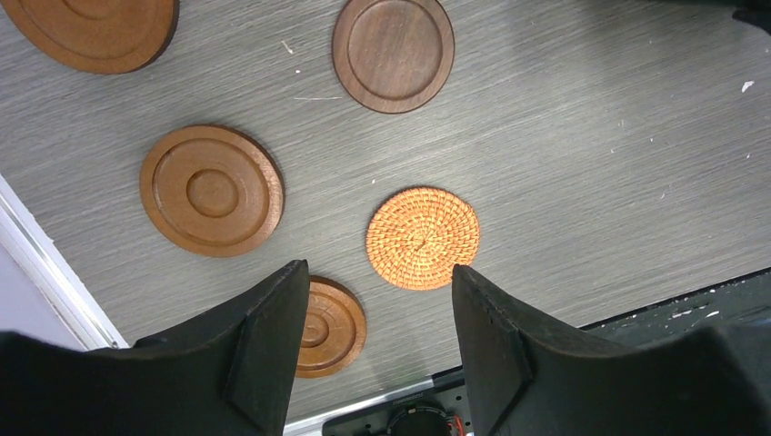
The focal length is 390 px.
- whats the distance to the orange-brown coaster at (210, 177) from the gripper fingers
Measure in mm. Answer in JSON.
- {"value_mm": 214}
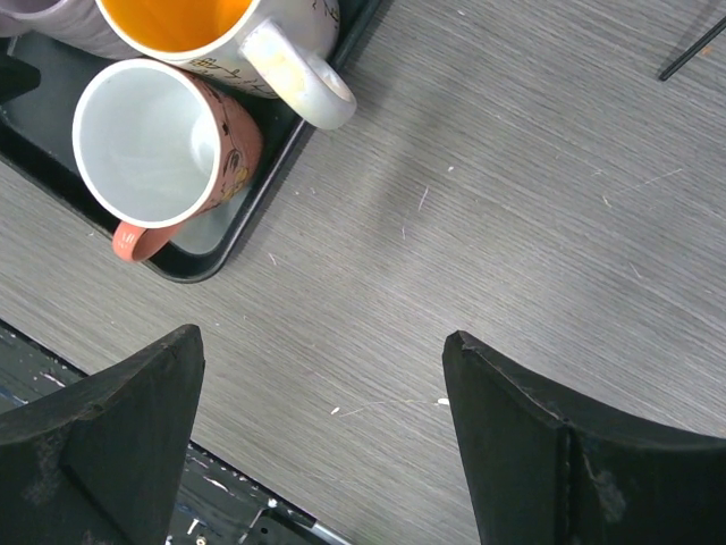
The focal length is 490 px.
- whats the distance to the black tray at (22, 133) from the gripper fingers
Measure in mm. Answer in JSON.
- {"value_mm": 349}
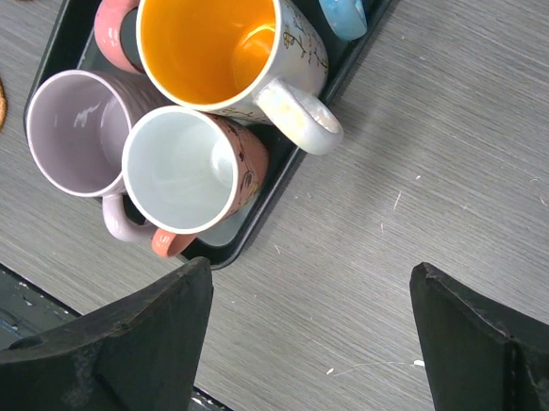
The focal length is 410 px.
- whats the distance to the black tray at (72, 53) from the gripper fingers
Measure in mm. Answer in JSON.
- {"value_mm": 353}
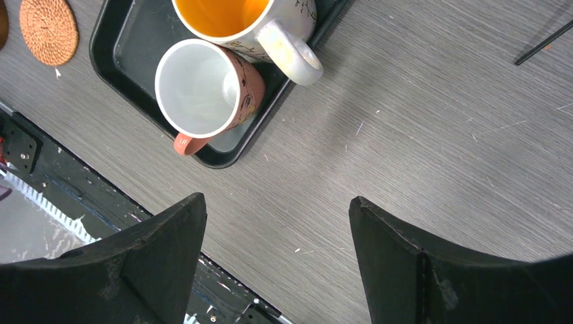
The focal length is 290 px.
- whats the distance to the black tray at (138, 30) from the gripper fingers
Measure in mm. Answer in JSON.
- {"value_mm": 338}
